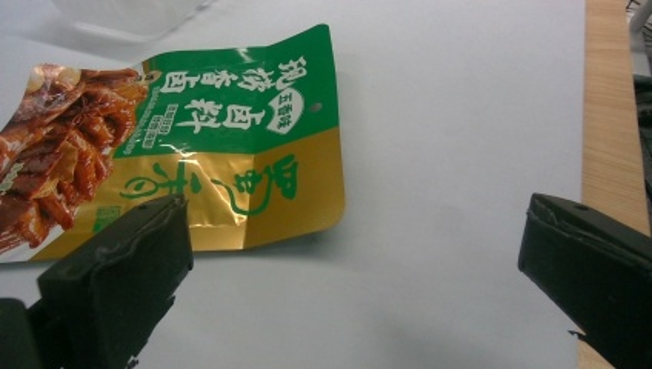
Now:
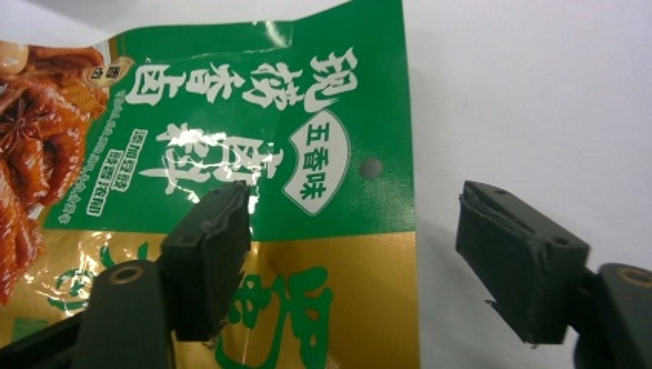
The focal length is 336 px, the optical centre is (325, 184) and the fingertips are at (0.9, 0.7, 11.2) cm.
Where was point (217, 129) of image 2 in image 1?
[223, 101]
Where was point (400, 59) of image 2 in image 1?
[330, 58]
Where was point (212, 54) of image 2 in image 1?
[215, 66]
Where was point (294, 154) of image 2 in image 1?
[271, 110]
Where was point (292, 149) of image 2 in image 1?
[270, 108]
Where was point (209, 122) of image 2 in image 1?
[218, 98]
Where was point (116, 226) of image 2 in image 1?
[163, 151]
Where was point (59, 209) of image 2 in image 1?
[123, 147]
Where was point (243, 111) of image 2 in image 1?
[239, 92]
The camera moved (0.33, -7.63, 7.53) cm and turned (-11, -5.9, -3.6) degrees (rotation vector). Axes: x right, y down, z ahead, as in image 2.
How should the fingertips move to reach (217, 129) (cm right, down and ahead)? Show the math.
Same point in image 1: (223, 101)
Lens distortion: small
Without the rotation = (223, 101) rotated by (11, 5.9, 3.6) degrees = (262, 26)
Shift in y = 26 - 129 = -103 px
Pixels from centre = 26 - 184 = -158 px
Depth = (focal length · move down - pixels from centre · move ahead) / shift = (336 · (-7.63) - (-158) · 7.53) / (-103) = (-2563.68 - (-1189.74)) / (-103) = -1373.94 / (-103) = 13.3 cm
Right of the camera = (x - centre x) · depth / focal length = (217 - 325) · 13.3 / 336 = -4.3 cm
Down from the camera = (y - centre y) · depth / focal length = (129 - 184) · 13.3 / 336 = -2.2 cm
From the fingertips = (right, down, depth) - fingertips = (-4.3, -2.2, 13.3) - (0.9, 0.7, 11.2) = (-5.2, -2.9, 2.1) cm
If I closed now, would that point be between the fingertips? no
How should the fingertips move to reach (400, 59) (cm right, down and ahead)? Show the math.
Same point in image 1: (330, 58)
Lens distortion: small
Without the rotation = (330, 58) rotated by (11, 5.9, 3.6) degrees = (378, -22)
Shift in y = -22 - 59 = -81 px
Pixels from centre = -22 - 184 = -206 px
Depth = (focal length · move down - pixels from centre · move ahead) / shift = (336 · (-7.63) - (-206) · 7.53) / (-81) = (-2563.68 - (-1551.18)) / (-81) = -1012.5 / (-81) = 12.5 cm
Right of the camera = (x - centre x) · depth / focal length = (400 - 325) · 12.5 / 336 = 2.8 cm
Down from the camera = (y - centre y) · depth / focal length = (59 - 184) · 12.5 / 336 = -4.7 cm
From the fingertips = (right, down, depth) - fingertips = (2.8, -4.7, 12.5) - (0.9, 0.7, 11.2) = (1.9, -5.4, 1.3) cm
If I closed now, would that point be between the fingertips? no
